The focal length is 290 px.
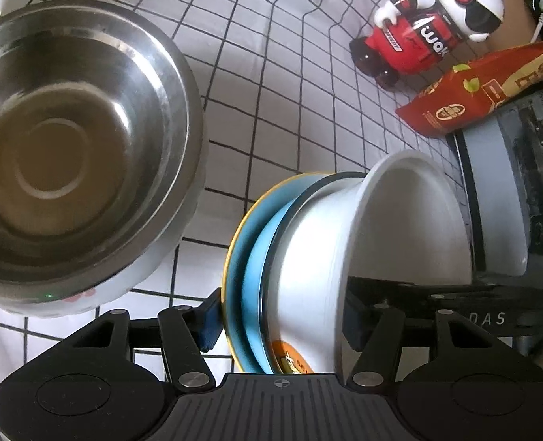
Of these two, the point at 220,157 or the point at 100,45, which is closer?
the point at 100,45

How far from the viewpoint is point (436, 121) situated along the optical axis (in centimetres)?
38.1

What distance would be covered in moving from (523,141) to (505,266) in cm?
25.7

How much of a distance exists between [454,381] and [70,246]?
0.597 ft

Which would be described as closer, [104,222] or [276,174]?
[104,222]

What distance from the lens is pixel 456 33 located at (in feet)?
0.844

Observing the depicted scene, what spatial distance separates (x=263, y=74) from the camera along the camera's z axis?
0.260 metres

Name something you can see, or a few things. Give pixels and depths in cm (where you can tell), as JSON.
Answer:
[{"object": "blue plate", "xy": [252, 274]}, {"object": "white bowl", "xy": [363, 246]}, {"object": "cloth", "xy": [280, 92], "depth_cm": 26.4}]

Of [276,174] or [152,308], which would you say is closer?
[152,308]

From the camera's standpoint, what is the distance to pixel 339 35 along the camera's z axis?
14.20 inches

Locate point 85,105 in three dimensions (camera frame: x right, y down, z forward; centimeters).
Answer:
(-12.4, -7.6, 15.6)

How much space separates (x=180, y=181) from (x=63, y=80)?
0.395ft

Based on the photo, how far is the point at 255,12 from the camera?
0.274m

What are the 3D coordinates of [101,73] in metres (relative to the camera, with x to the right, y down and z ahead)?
(-0.112, -0.095, 0.151)

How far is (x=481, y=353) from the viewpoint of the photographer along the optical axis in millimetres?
57

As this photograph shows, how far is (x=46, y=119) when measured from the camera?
0.141 metres

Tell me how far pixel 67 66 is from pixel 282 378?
0.673ft

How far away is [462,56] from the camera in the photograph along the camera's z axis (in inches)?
12.29
